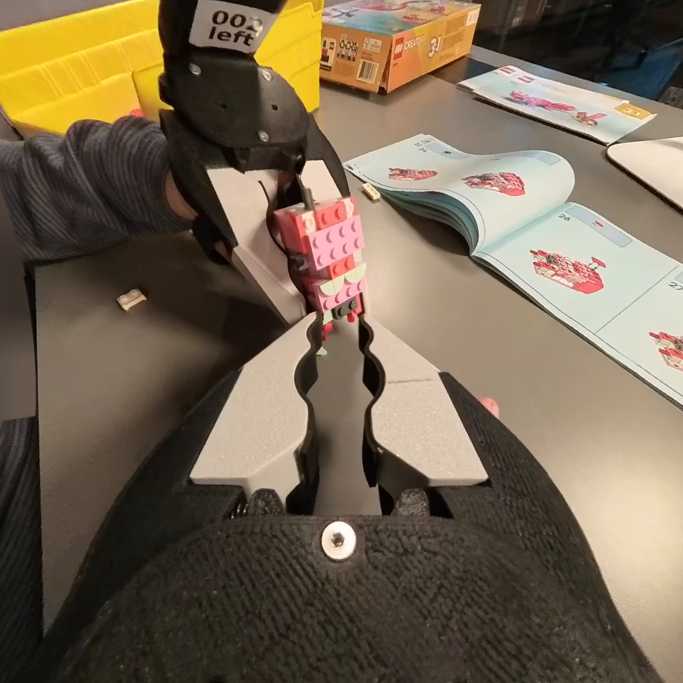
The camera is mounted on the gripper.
Q1. Along the viewing direction, how far away is the yellow bin at (74,74)? Roughly is fine. Don't use digits.
A1. twelve inches

Q2. what depth is the dark grey plate at (345,308) at
Roughly is fine. Don't use digits.
A2. six inches

Q3. In terms of depth, which comes first from the camera: pixel (444,513) or the open instruction booklet at (517,229)?
A3. pixel (444,513)

Q4. Is the toy box at (395,44) or is pixel (28,93) the farther one from the camera?
A4. the toy box at (395,44)

Q5. From the camera's point of view, is the black board at (111,369) more than 3 inches away? (Y/N)
A5. Y

Q6. distance from camera to pixel (194,253)? Roughly is fine. Don't use digits.
A6. ten inches

Q7. Tell me the distance from the viewpoint to pixel (165,22). Roughly is fine. Don't use digits.
A7. five inches

Q8. What distance is there between the dark grey plate at (345,308) and the open instruction booklet at (517,229)? Roughly is fine. Don't use digits.
A8. eight inches

